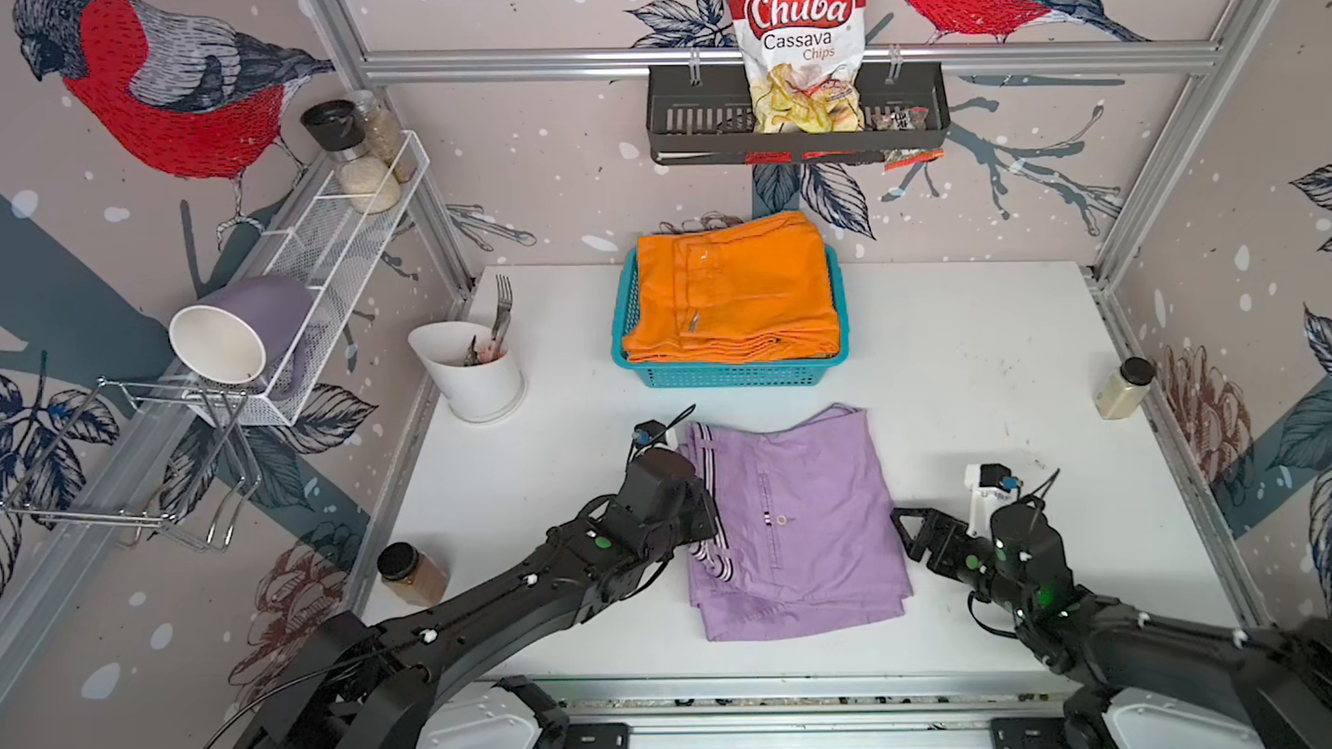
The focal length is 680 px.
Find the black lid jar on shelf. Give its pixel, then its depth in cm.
(341, 125), 79.2 cm
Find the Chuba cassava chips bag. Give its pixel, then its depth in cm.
(797, 7), 81.4 cm
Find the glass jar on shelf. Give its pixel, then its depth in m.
(381, 127), 0.865 m
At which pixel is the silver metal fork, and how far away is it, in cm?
(501, 320), 103.2 cm
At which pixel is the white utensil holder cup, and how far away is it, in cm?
(476, 370), 96.0 cm
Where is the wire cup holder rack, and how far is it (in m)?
(143, 461), 0.592 m
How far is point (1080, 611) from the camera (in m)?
0.665
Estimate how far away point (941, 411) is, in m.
1.034
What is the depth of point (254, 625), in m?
0.770
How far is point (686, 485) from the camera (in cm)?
68.4
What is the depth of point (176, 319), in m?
0.611
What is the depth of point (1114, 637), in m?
0.597
